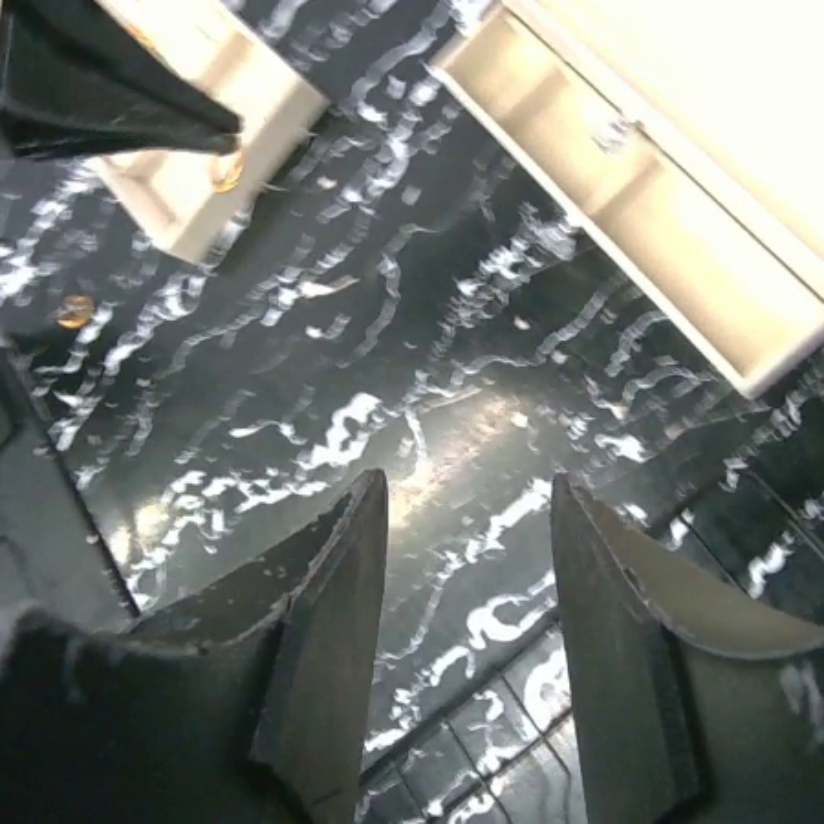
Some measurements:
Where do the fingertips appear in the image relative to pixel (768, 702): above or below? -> Above.
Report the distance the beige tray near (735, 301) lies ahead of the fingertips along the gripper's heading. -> Approximately 15.4 cm.
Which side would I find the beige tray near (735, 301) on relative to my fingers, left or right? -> Right.
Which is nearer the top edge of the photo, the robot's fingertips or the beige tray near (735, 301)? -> The beige tray near (735, 301).
